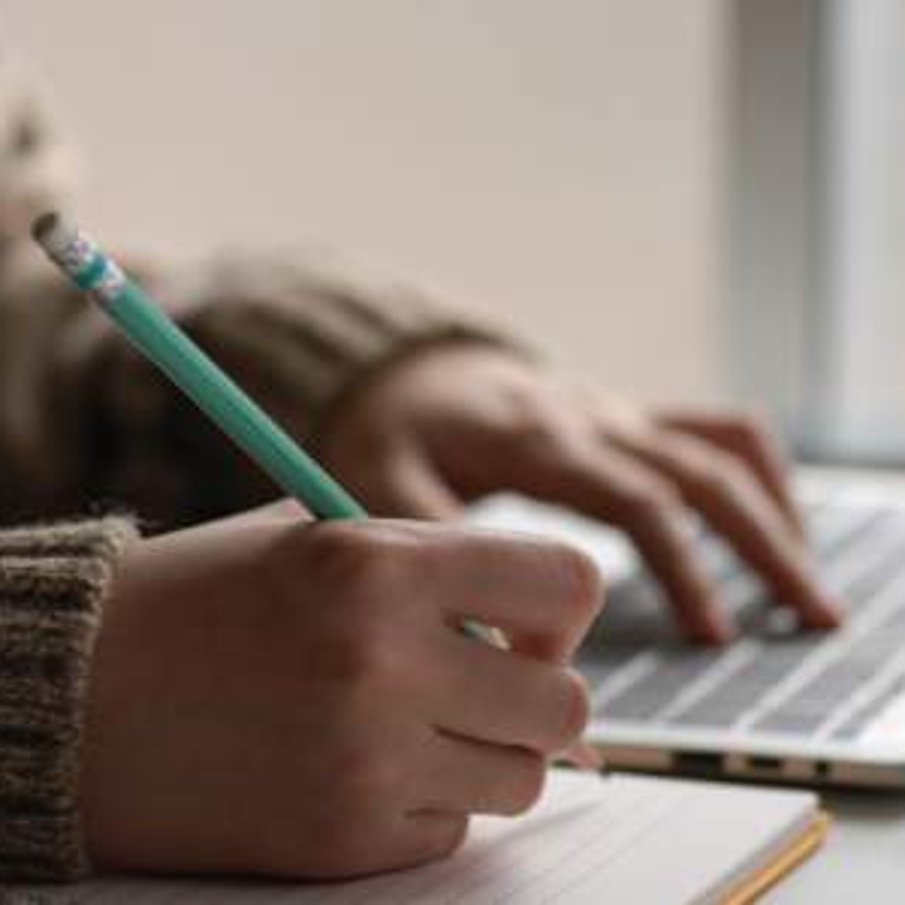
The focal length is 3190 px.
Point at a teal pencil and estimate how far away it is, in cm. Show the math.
Location: (200, 381)
Edges: (37, 218), (580, 749)
Apparent span = √((580 - 37)² + (749 - 218)²) = 759 px
Physical span ≈ 15.6 cm
Distance from the camera = focal length × physical span / apparent span = 3190 × 15.6 / 759 = 65.6 cm
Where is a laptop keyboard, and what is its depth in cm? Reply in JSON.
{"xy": [816, 665], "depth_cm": 86.4}
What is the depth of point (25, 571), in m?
0.67
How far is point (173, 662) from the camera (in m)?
0.66
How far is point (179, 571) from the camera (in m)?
0.67
